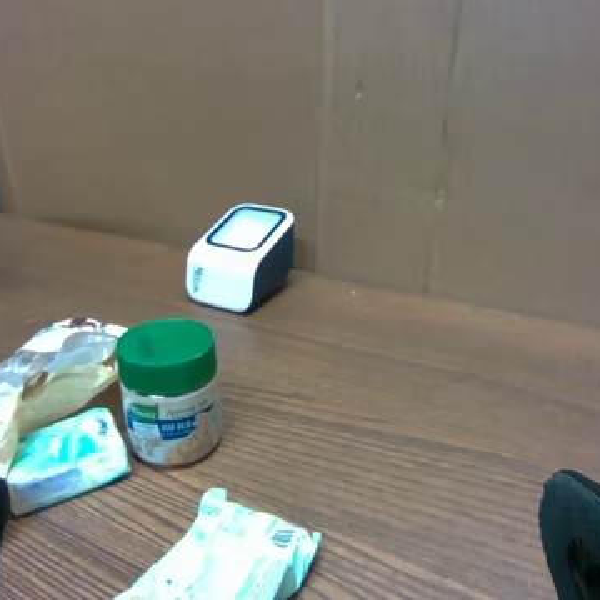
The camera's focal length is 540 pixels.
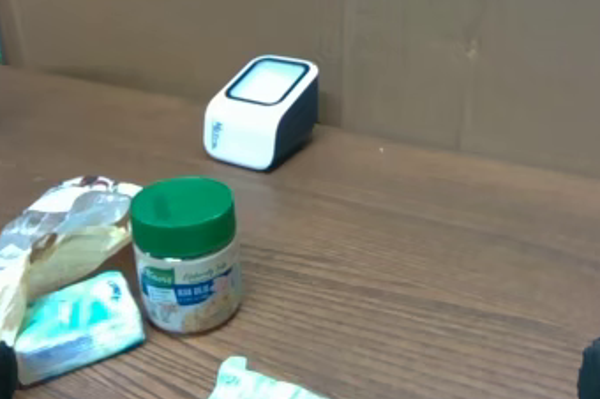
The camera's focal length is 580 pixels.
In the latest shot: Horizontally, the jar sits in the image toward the left.
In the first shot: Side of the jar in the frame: left.
